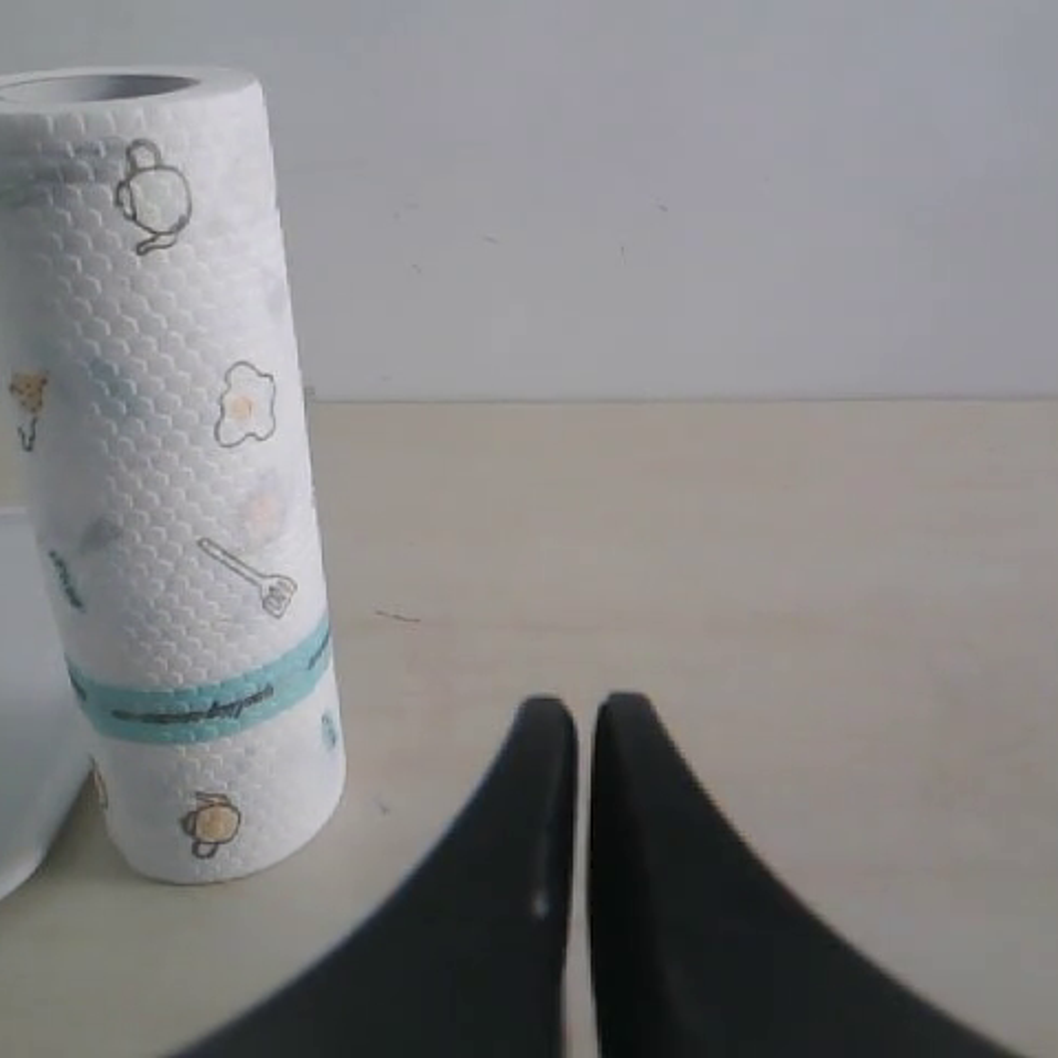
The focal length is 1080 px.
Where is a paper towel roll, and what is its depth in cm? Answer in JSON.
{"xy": [109, 192], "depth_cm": 26.5}
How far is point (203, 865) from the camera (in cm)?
36.4
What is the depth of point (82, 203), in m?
0.26
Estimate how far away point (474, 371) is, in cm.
70.5
